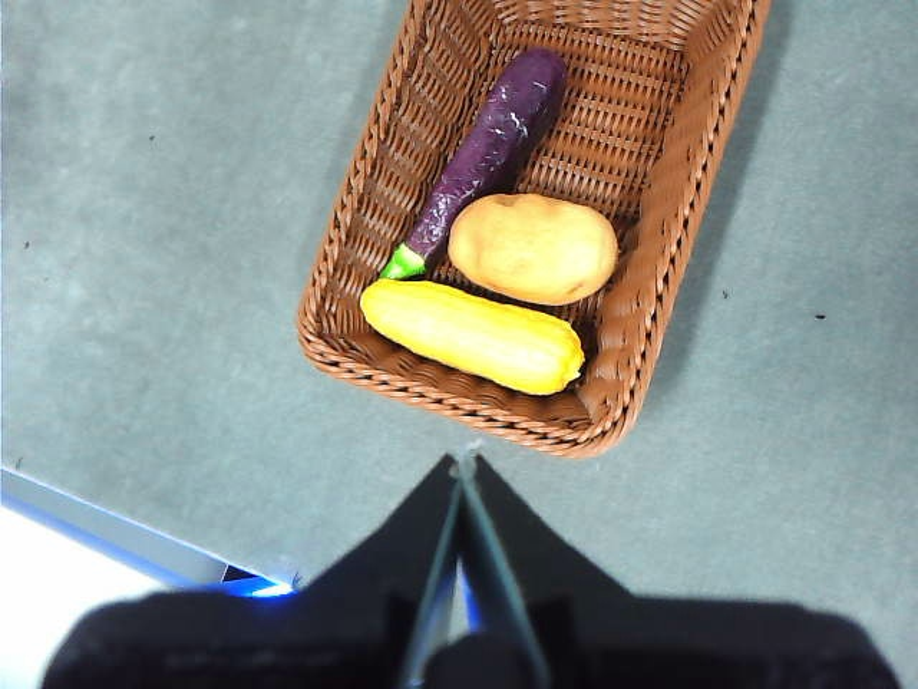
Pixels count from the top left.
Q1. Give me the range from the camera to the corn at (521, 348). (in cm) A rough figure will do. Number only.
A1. 35

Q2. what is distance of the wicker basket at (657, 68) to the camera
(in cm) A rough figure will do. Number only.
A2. 41

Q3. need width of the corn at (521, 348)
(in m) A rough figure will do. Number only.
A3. 0.04

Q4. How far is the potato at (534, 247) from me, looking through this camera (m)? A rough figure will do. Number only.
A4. 0.34

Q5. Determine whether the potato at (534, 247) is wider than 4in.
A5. no

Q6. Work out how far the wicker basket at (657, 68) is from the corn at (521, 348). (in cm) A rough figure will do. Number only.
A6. 21

